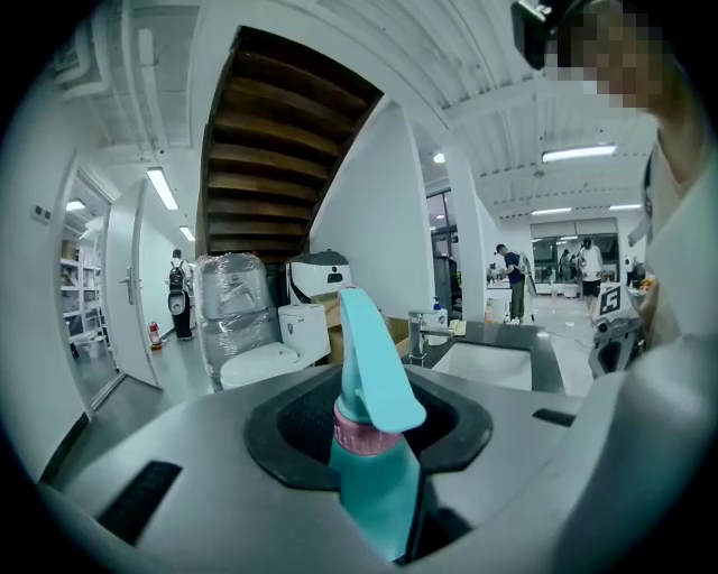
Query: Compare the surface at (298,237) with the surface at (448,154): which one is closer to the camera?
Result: the surface at (448,154)
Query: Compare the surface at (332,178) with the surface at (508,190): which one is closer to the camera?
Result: the surface at (332,178)
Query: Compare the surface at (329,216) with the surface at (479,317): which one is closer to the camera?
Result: the surface at (479,317)
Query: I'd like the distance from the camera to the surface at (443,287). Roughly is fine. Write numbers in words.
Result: five feet
